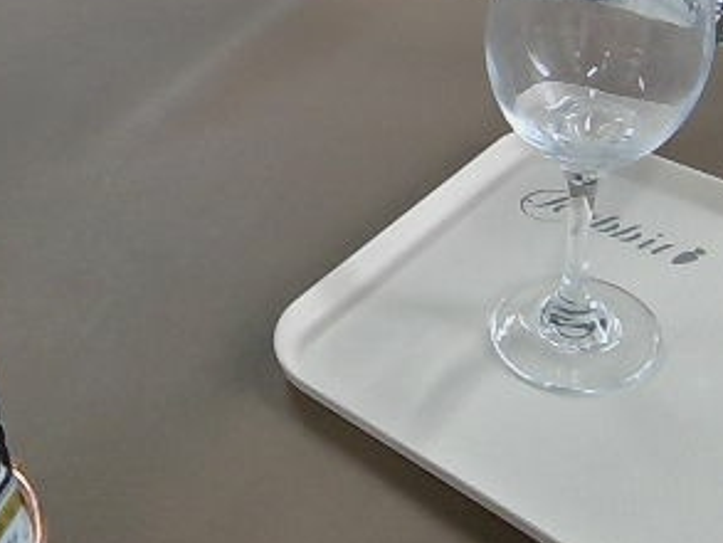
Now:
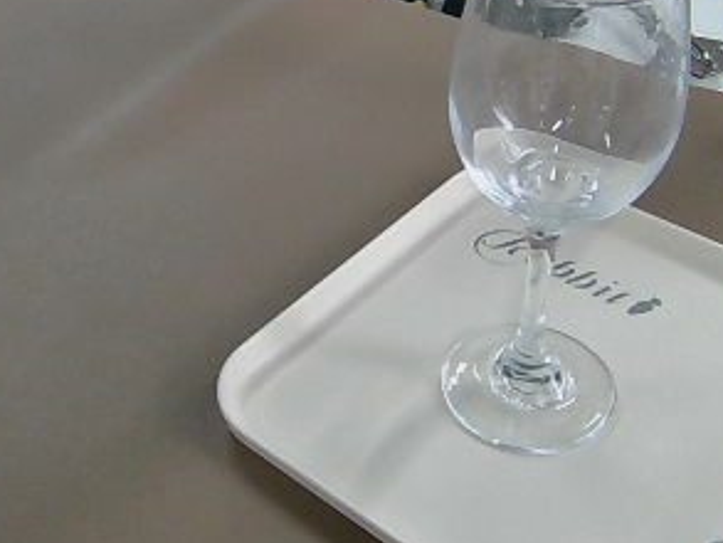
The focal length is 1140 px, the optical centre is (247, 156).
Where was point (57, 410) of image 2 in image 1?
[125, 366]
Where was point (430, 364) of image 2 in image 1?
[479, 314]
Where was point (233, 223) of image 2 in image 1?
[287, 191]
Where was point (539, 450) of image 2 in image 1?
[587, 391]
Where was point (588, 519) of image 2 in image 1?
[636, 453]
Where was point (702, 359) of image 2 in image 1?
out of view
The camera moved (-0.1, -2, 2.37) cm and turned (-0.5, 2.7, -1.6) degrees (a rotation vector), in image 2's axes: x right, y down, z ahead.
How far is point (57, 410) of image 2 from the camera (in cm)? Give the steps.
Match in image 1: (125, 366)
Lens distortion: small
Corrected for the turn = (125, 366) rotated by (0.5, -2.7, 1.6) degrees = (65, 353)
Disparity in y = 353 − 410 = -57 px
Pixels from centre = 353 − 156 = 197 px
Depth = (focal length × move down − pixels from centre × move ahead) / disparity = (1140 × (-2) − 197 × 2.37) / (-57) = (-2280 − 466.89) / (-57) = -2746.89 / (-57) = 48.2 cm
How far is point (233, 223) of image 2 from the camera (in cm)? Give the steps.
Match in image 1: (287, 191)
Lens distortion: small
Corrected for the turn = (287, 191) rotated by (0.5, -2.7, 1.6) degrees = (232, 181)
Disparity in y = 181 − 223 = -42 px
Pixels from centre = 181 − 156 = 25 px
Depth = (focal length × move down − pixels from centre × move ahead) / disparity = (1140 × (-2) − 25 × 2.37) / (-42) = (-2280 − 59.25) / (-42) = -2339.25 / (-42) = 55.7 cm
